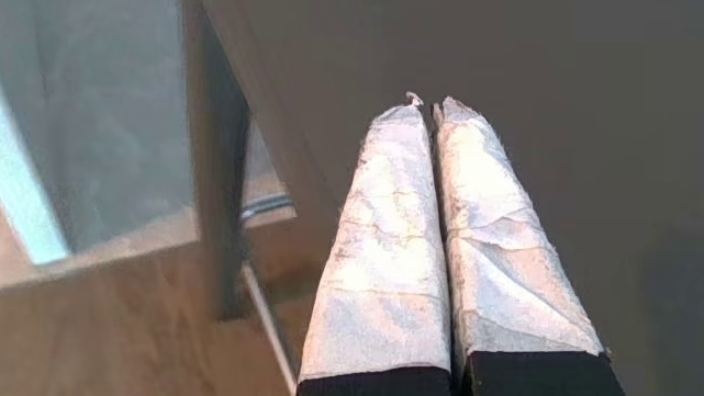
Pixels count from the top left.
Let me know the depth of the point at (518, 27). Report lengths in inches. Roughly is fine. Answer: I'd say 12 inches.
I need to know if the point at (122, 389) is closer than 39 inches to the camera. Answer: Yes.
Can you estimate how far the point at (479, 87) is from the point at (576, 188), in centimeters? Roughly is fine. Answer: About 6 centimeters, straight-line.
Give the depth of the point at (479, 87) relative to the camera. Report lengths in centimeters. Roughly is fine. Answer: Maybe 28 centimeters.
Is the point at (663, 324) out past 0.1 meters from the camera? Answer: Yes.
